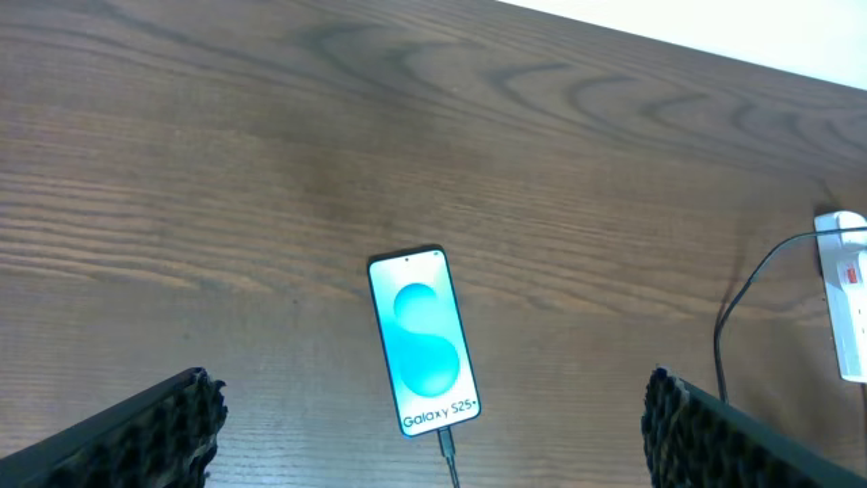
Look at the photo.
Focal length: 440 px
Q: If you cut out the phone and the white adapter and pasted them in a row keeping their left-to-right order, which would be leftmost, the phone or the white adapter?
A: the phone
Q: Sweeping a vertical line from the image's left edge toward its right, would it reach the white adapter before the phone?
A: no
